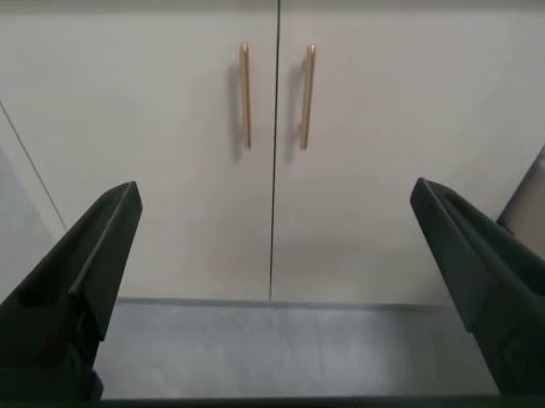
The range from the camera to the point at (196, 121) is 21 inches.
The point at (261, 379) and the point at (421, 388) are 14 inches apart.
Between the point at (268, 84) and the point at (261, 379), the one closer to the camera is the point at (268, 84).
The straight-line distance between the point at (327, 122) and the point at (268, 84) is 4 inches.
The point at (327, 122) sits 21 inches from the camera.
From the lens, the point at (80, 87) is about 19 inches away.
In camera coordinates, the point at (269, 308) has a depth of 38 inches.
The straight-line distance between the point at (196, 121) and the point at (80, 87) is 6 inches.
